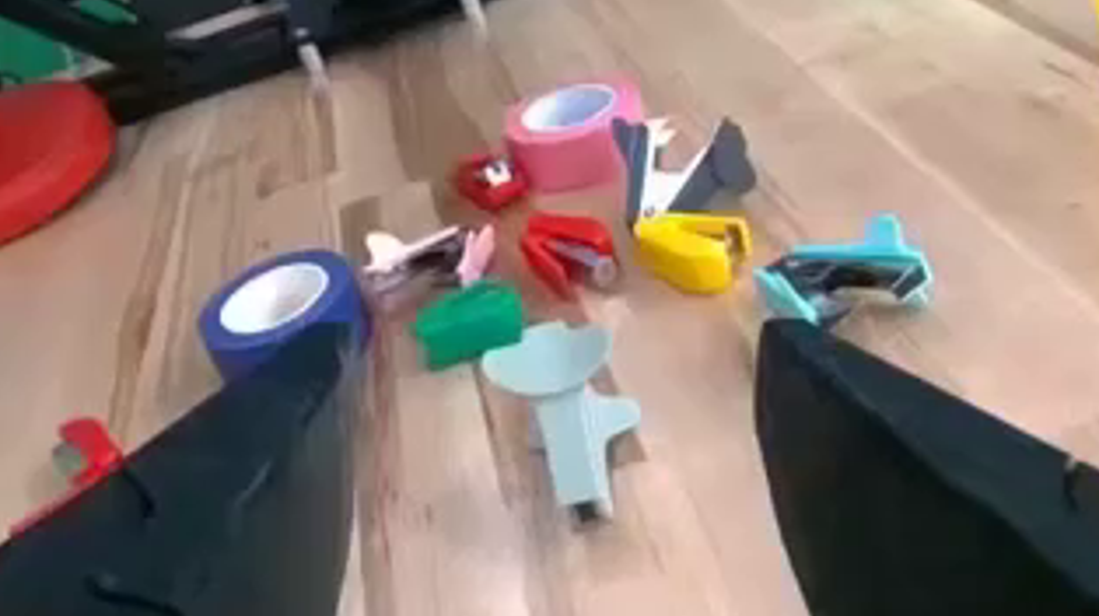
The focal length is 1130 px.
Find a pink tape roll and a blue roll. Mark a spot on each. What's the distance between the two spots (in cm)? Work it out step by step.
Pink tape roll: at (558, 127), depth: about 50.0 cm
Blue roll: at (292, 292), depth: about 43.3 cm
Offset in the image plane: about 12.5 cm
Depth offset = 50.0 - 43.3 = 6.7 cm
Distance = sqrt(offset in the image plane^2 + depth offset^2) = sqrt(12.5^2 + 6.7^2) = 14.2 cm
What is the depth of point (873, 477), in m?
0.081
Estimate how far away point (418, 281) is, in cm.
45.0
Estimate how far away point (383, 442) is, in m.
0.372
